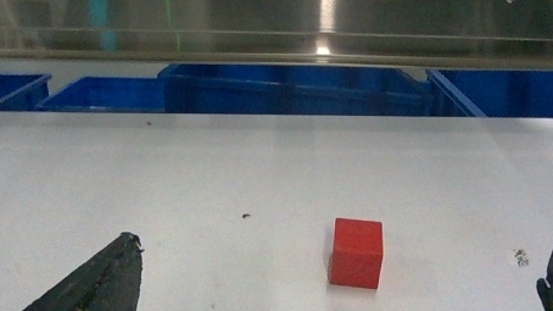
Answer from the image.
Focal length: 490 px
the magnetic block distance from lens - 32.9 cm
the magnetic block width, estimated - 3.3 cm
